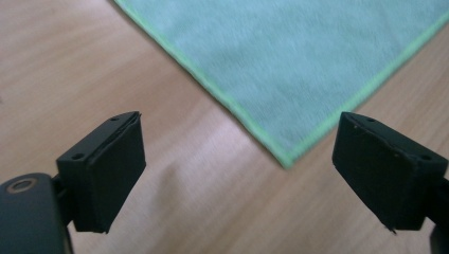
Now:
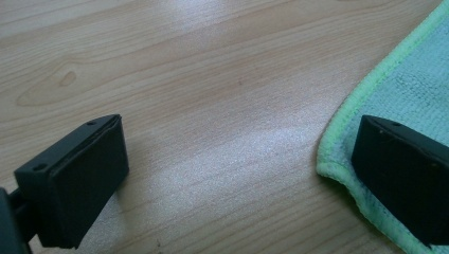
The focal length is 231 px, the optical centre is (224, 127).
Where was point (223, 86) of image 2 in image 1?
[42, 15]
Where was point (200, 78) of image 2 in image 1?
[25, 14]
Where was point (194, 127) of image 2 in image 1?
[22, 40]
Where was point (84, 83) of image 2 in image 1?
out of view
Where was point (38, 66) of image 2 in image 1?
out of view
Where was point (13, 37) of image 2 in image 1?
out of view
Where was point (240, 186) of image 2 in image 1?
[52, 61]
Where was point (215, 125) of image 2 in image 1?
[36, 36]
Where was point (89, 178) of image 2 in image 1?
on the gripper
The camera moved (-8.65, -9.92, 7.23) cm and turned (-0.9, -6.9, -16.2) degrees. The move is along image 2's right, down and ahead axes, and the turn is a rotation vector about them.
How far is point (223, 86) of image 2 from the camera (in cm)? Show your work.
In image 1: (42, 15)
Lens distortion: small
With the camera's turn undone = (42, 15) rotated by (0.9, 6.9, 16.2) degrees = (117, -21)
Parallax in y = -21 - 86 = -107 px
Pixels from centre = -21 - 127 = -148 px
Depth = (focal length * move down - pixels from centre * move ahead) / parallax = (231 * (-9.92) - (-148) * 7.23) / (-107) = (-2291.52 - (-1070.04)) / (-107) = -1221.48 / (-107) = 11.4 cm
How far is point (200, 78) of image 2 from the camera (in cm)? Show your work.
In image 1: (25, 14)
Lens distortion: small
With the camera's turn undone = (25, 14) rotated by (0.9, 6.9, 16.2) degrees = (103, -25)
Parallax in y = -25 - 78 = -103 px
Pixels from centre = -25 - 127 = -152 px
Depth = (focal length * move down - pixels from centre * move ahead) / parallax = (231 * (-9.92) - (-152) * 7.23) / (-103) = (-2291.52 - (-1098.96)) / (-103) = -1192.56 / (-103) = 11.6 cm
